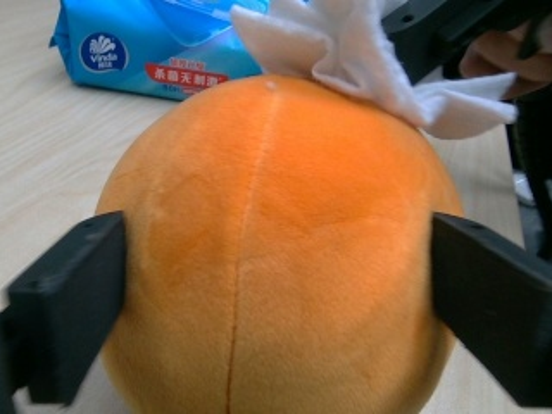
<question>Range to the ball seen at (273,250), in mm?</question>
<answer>74</answer>
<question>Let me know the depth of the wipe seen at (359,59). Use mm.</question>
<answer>99</answer>
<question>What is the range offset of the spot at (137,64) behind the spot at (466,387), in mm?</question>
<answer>102</answer>
